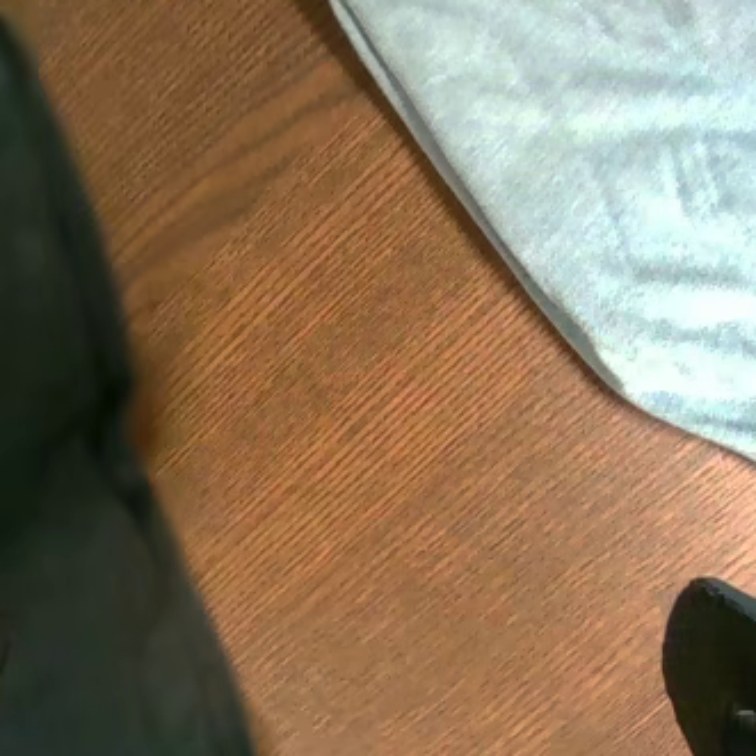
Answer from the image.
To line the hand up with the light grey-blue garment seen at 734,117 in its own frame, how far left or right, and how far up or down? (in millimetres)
Go 114 millimetres to the right and 43 millimetres up.
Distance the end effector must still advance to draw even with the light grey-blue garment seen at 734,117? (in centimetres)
Roughly 14.3 centimetres ahead of the tips.
